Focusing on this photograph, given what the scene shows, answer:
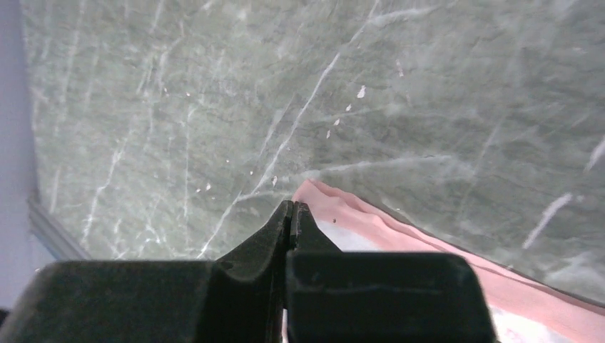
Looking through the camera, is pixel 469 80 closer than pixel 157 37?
Yes

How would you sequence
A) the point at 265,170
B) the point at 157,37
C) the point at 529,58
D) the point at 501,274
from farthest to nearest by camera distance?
the point at 157,37, the point at 265,170, the point at 501,274, the point at 529,58

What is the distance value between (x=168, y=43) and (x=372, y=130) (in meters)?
0.17

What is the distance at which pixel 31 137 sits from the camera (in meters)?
0.41

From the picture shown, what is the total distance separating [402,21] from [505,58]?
4.8 centimetres

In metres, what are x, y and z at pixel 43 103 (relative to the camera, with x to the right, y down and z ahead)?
(-0.317, -0.079, 0.366)

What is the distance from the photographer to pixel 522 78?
0.13 meters

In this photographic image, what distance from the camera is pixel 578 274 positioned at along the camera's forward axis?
13.2 centimetres

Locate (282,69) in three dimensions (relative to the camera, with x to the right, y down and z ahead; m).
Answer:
(-0.015, -0.060, 0.184)

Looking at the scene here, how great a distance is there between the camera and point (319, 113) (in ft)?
0.59

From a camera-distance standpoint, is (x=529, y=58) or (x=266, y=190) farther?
(x=266, y=190)

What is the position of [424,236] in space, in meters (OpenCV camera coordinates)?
(0.062, 0.035, 0.163)

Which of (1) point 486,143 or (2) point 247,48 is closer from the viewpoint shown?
(1) point 486,143

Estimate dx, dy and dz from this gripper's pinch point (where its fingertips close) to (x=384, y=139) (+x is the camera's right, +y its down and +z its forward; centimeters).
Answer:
(4.6, -3.5, 1.4)

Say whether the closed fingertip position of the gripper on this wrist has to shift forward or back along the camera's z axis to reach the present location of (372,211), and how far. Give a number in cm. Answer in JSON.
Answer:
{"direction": "forward", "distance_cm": 2.6}

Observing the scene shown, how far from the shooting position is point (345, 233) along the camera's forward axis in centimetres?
18.7

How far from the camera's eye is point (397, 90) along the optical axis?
0.504 ft

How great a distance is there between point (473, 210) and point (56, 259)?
1.829 feet

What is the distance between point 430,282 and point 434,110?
0.427 ft

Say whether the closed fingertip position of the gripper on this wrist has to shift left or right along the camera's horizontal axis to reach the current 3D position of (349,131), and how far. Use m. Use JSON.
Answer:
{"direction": "right", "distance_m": 0.029}

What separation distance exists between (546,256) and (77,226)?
0.49 m

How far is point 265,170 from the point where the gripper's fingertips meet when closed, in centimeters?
6.8

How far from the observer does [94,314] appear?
0.03 m

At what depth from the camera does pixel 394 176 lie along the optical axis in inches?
6.48

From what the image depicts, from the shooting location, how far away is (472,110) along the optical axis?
0.14 m

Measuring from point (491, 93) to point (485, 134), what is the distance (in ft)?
0.06

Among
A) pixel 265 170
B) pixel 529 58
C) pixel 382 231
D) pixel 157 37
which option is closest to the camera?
pixel 529 58
